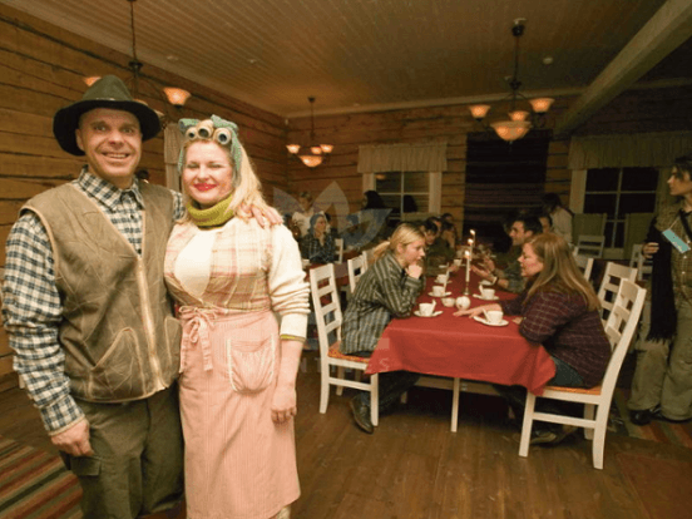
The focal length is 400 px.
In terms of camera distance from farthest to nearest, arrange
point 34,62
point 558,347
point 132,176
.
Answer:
point 34,62
point 558,347
point 132,176

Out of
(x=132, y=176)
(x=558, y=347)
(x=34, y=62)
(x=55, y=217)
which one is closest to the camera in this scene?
(x=55, y=217)

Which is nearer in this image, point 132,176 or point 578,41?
point 132,176

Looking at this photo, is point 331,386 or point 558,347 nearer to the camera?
point 558,347

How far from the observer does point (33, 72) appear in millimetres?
3157

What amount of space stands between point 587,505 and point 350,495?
1085 mm

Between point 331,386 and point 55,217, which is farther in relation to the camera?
point 331,386

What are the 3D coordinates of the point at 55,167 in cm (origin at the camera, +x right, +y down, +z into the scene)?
(-254, -80, 336)

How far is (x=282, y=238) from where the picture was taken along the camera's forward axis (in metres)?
1.16

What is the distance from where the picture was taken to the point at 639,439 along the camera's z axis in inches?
95.6

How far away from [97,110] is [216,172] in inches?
13.1

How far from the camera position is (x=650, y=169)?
5772mm

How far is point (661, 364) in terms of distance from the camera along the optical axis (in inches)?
102

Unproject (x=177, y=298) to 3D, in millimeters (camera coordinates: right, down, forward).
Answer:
(-493, 115, 1141)

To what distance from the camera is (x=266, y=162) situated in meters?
6.68

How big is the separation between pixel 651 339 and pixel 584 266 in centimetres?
159

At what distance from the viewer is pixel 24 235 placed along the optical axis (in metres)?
0.87

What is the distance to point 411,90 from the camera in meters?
5.79

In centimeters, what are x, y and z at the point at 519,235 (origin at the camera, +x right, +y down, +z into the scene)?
(149, -21, 352)

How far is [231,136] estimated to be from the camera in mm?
1089

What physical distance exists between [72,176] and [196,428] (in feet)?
11.1

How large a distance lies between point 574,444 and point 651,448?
0.41 metres

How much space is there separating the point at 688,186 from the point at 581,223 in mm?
3850
